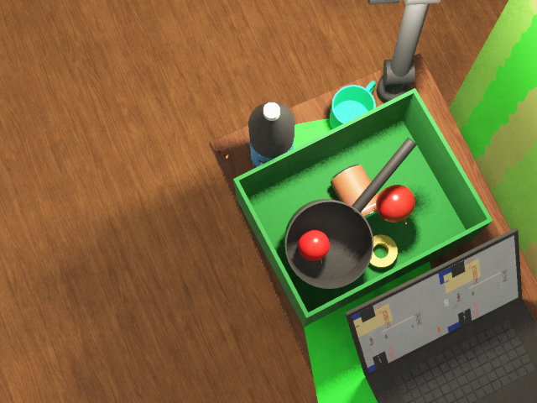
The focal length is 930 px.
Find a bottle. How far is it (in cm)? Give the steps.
Pixel: (270, 132)
Opposite edges: (249, 136), (294, 132)
Size in the image = sqrt((294 - 249)^2 + (136 - 132)^2) = 45 px
Actual size: about 8.5 cm
Distance = focal length * actual size / size in the image = 930 * 8.5 / 45 = 175.7 cm
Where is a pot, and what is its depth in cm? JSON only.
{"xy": [339, 232], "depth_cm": 186.1}
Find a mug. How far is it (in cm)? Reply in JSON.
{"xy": [351, 103], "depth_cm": 198.7}
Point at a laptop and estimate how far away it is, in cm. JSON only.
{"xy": [452, 332], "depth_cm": 186.4}
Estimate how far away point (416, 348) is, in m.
1.850
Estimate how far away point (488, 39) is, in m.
2.166
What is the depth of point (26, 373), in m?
2.551
